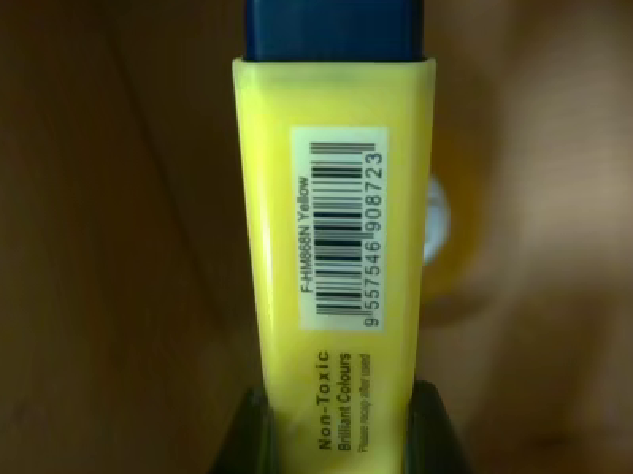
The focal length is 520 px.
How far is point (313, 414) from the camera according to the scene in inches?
3.07

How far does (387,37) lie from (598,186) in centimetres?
11.5

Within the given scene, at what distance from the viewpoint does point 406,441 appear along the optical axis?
0.077 metres

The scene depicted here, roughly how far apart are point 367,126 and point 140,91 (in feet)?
0.333

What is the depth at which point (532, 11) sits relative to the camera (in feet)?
0.424

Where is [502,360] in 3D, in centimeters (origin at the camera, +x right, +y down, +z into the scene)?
(6.1, 4.1, 16.7)

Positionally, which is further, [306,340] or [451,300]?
[451,300]

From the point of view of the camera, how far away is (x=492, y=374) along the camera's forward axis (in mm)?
169

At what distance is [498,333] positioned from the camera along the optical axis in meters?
0.164

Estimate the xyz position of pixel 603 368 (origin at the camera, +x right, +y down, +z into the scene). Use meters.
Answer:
(0.095, 0.043, 0.165)

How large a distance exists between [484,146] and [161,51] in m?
0.092

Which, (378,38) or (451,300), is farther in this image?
(451,300)

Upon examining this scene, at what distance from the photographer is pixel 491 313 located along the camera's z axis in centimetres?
16.2

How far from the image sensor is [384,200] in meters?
0.064

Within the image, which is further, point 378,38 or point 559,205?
point 559,205

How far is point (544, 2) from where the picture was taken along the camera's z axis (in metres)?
0.128

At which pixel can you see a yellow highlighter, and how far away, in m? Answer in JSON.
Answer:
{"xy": [335, 208], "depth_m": 0.065}

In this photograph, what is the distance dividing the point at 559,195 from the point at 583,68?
0.036m
